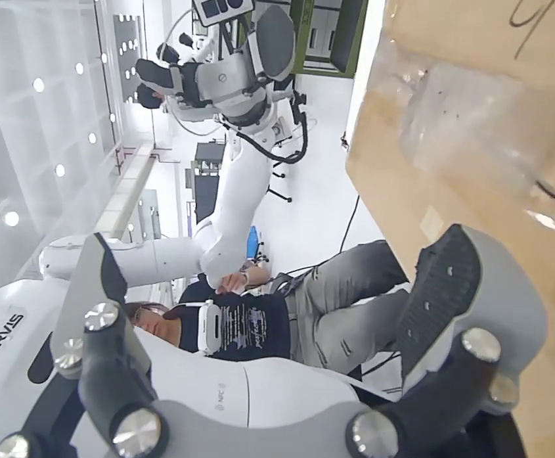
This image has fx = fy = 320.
Comparing how far the point at [256, 245] and the point at [247, 405] are from the camera, the farther is the point at [256, 245].
Checking the point at [327, 133] against the point at [499, 6], the one with less depth is the point at [499, 6].
From the viewpoint of this photo, the point at [393, 22] is 239 millimetres away.
